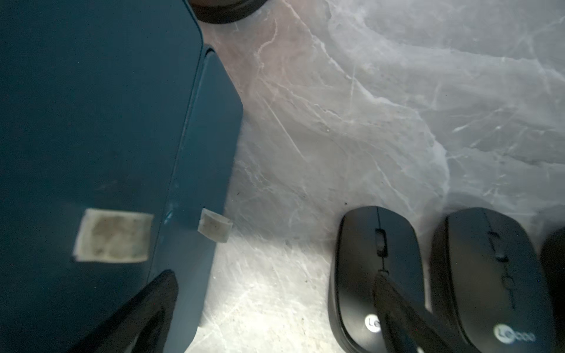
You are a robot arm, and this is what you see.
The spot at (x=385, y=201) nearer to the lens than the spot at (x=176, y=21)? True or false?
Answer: false
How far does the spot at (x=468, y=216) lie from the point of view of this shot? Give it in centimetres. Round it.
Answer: 14 centimetres
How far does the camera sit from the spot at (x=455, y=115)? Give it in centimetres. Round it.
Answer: 16 centimetres
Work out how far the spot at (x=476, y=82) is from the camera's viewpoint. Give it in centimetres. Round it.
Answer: 17 centimetres
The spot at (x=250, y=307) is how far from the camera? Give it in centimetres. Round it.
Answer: 16 centimetres
